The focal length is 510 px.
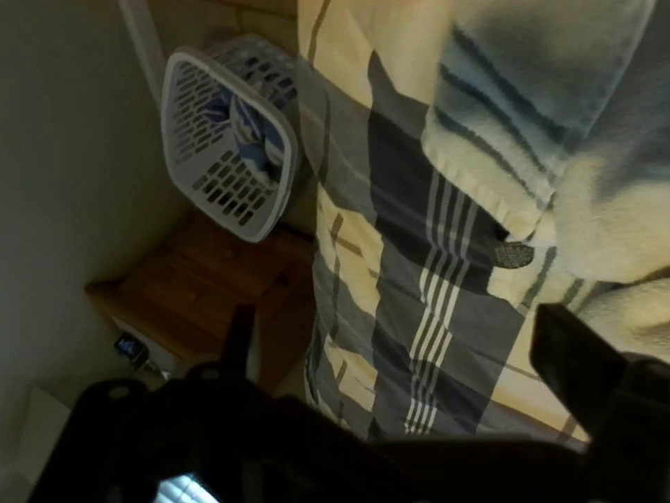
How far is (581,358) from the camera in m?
0.137

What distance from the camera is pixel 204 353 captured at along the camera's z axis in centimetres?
145.3

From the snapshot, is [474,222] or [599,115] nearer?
[599,115]

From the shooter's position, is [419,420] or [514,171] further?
[419,420]

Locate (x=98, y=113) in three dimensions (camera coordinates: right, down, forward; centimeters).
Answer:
(-72.0, -42.0, 152.0)

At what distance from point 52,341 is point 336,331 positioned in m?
1.277

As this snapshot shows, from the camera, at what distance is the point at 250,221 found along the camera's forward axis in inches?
60.59

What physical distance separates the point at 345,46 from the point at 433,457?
1.060 feet

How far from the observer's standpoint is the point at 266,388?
5.102 feet

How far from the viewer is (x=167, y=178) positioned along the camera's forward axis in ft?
5.994

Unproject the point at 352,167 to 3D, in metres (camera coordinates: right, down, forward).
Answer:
(0.014, -0.073, 0.446)

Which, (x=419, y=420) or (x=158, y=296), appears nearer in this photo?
(x=419, y=420)

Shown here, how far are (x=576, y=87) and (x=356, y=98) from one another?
0.183 meters

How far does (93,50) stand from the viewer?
4.783 ft

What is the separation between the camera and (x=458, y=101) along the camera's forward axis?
274 millimetres

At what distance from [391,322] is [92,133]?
1316 millimetres

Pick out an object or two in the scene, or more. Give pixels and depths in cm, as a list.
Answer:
- towel [656, 217]: 24.2 cm

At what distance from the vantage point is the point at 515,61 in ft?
0.772
